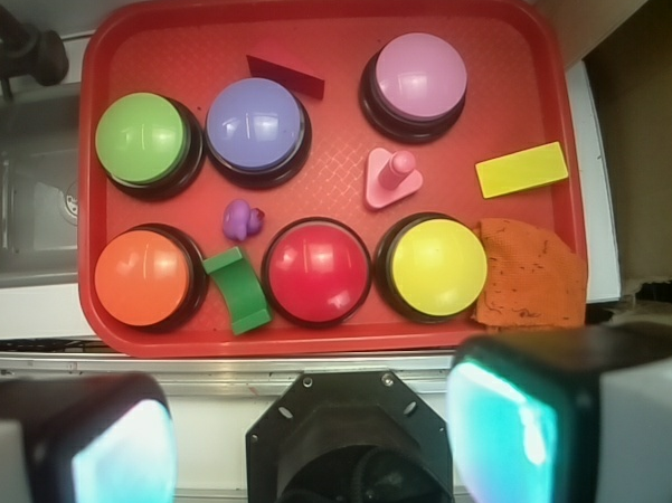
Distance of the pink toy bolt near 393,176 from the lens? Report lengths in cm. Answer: It's 26.4 cm away.
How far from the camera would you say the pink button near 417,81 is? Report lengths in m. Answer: It's about 0.281 m away.
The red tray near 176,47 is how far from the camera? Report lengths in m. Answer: It's 0.307 m away.
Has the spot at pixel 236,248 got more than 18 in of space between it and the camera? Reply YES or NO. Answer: NO.
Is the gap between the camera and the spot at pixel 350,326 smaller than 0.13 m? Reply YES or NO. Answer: NO.
